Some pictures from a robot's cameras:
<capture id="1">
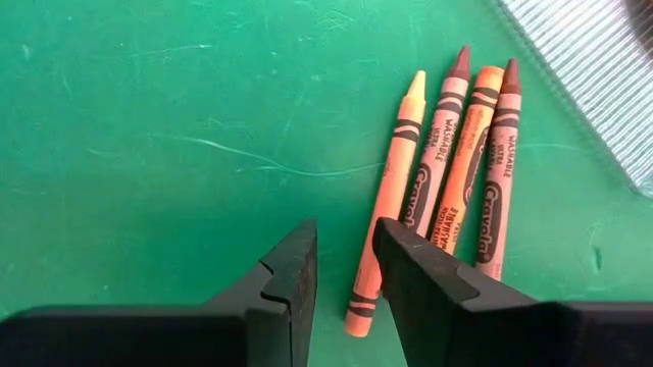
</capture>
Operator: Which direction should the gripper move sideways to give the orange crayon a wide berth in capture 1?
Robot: Left
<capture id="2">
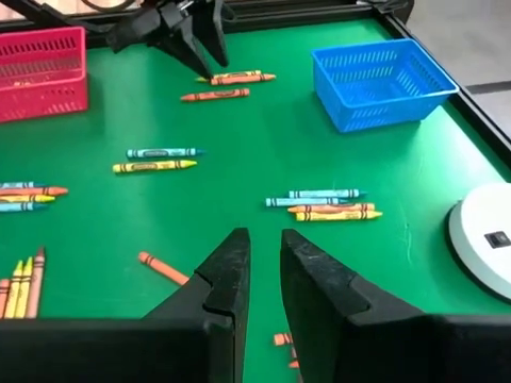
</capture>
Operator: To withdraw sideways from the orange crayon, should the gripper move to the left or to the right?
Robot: Right
